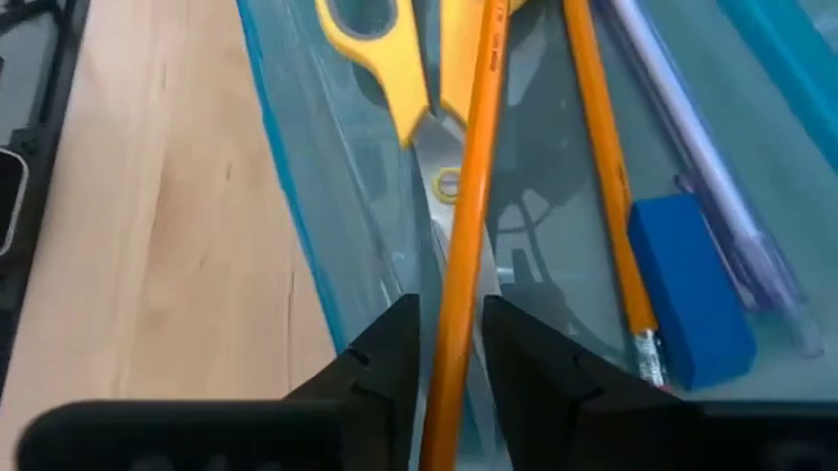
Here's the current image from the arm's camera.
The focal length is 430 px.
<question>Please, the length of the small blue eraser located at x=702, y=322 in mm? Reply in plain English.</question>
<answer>The actual length of the small blue eraser located at x=702, y=322 is close to 47mm.</answer>
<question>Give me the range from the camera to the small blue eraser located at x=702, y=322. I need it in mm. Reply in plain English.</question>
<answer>Relative to the camera, the small blue eraser located at x=702, y=322 sits at a depth of 103mm.</answer>
